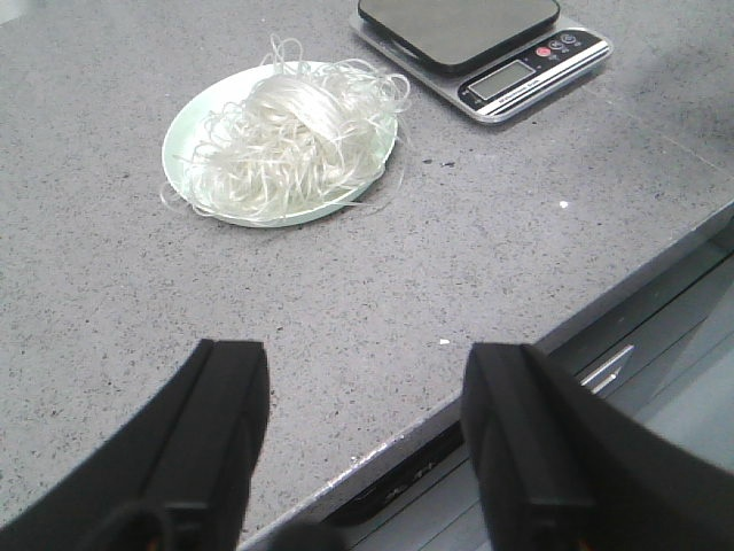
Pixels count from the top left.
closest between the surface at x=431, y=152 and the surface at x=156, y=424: The surface at x=156, y=424
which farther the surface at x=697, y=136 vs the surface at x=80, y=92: The surface at x=80, y=92
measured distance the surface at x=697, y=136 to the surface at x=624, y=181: 7.7 cm
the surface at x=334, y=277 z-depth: 37.4 cm
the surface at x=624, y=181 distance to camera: 40.2 cm
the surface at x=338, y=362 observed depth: 33.5 cm
